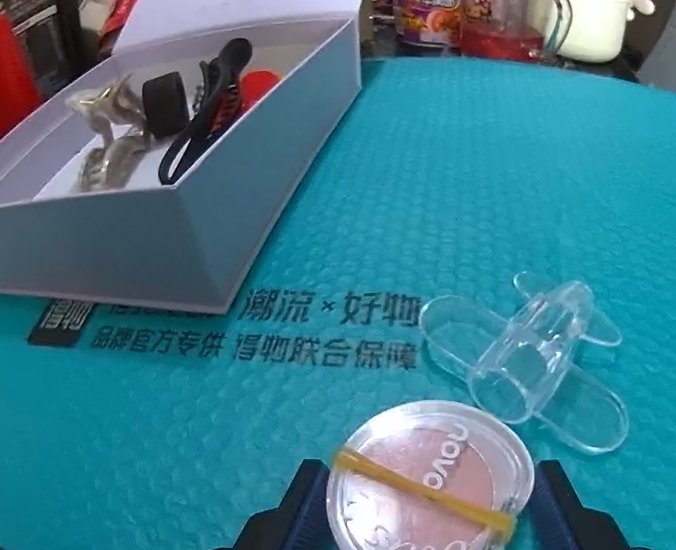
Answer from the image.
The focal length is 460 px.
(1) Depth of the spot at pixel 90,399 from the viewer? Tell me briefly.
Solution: That's 15.7 centimetres.
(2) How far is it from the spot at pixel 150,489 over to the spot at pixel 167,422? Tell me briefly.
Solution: About 2.4 centimetres.
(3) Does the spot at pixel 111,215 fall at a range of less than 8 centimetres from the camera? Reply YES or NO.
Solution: NO.
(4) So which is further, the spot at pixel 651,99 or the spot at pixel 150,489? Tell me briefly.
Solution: The spot at pixel 651,99 is more distant.
